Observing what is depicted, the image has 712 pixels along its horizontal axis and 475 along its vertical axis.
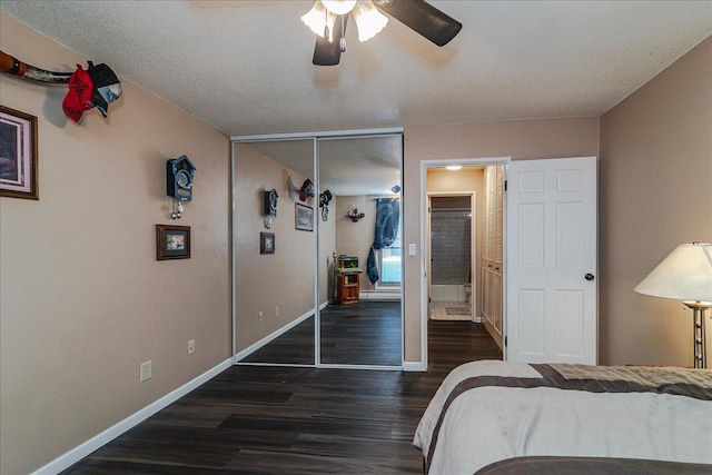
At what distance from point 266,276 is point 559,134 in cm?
327

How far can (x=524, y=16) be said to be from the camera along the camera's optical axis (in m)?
1.67

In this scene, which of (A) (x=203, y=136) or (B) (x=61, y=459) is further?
(A) (x=203, y=136)

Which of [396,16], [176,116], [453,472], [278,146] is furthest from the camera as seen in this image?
[278,146]

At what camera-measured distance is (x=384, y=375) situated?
127 inches

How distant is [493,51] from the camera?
1986 mm

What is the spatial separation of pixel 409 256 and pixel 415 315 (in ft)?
1.90

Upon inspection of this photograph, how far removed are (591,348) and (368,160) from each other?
2.71m

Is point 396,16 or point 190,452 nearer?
point 396,16

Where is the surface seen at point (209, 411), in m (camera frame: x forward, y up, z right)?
(2.57, -1.30, -1.10)

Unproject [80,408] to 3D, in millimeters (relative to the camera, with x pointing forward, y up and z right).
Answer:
(1992, -995, -1599)

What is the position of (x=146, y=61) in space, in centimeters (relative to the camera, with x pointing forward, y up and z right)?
(210, 107, -128)

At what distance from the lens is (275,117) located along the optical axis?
3.06m

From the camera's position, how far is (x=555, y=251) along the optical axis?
9.92 feet

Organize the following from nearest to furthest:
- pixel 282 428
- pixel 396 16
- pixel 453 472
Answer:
1. pixel 453 472
2. pixel 396 16
3. pixel 282 428

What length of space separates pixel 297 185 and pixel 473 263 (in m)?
3.20

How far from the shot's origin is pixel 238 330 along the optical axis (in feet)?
11.8

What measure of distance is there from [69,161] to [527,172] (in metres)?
3.36

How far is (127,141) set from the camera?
7.62 feet

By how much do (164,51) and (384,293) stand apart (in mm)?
2778

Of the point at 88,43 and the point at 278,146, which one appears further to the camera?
the point at 278,146

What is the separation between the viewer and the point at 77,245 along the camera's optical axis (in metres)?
1.98

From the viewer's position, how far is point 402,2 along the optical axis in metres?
1.23
